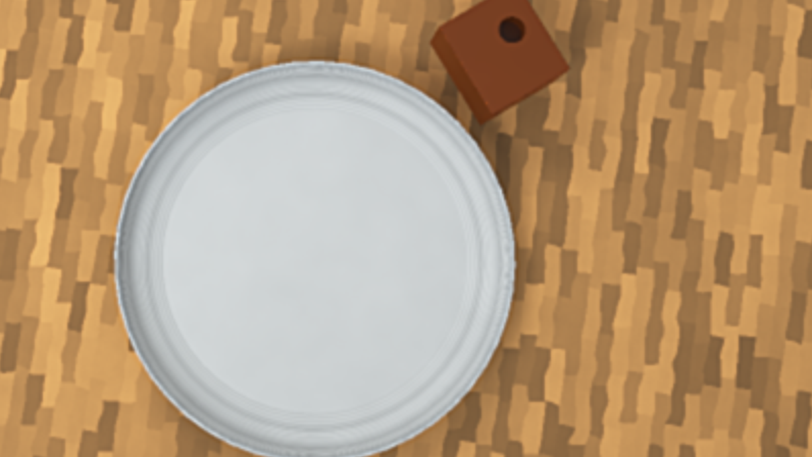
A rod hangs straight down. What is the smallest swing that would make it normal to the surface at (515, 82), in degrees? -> Around 1°
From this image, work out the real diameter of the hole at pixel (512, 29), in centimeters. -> Around 1.6 centimeters
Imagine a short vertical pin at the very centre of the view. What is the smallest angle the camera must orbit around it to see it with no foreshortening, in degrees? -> Around 84°
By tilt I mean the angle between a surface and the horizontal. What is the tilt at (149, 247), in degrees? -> Around 19°
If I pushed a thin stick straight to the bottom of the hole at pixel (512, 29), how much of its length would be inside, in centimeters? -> Around 1.4 centimeters
